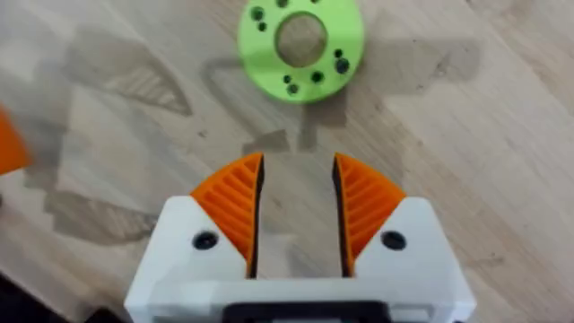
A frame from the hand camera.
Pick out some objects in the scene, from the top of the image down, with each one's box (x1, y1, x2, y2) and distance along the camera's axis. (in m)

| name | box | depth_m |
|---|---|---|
| green ring | [239, 0, 364, 103] | 0.224 |
| orange object | [333, 153, 406, 276] | 0.132 |
| orange object | [190, 153, 265, 278] | 0.137 |

